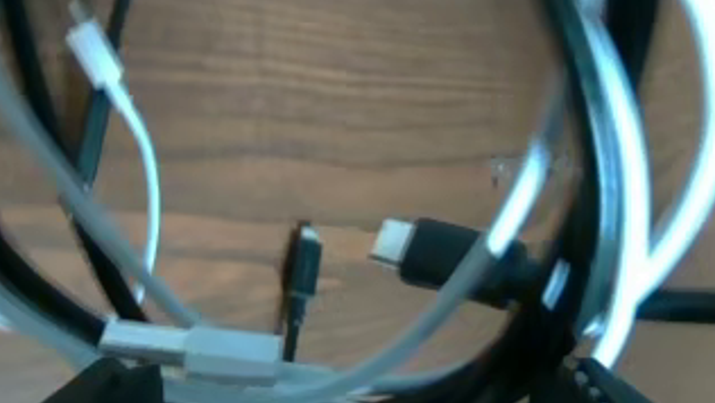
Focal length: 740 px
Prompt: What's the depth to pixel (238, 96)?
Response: 27.5 centimeters

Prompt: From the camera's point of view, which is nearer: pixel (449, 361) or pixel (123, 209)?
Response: pixel (123, 209)

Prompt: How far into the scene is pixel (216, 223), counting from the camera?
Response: 26.4 centimeters

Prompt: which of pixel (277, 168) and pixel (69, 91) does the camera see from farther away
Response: pixel (277, 168)

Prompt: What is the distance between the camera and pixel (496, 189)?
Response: 36.7 centimeters

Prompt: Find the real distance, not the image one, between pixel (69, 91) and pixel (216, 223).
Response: 6.8 centimeters

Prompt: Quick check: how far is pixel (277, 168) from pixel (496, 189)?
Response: 13.1 centimeters

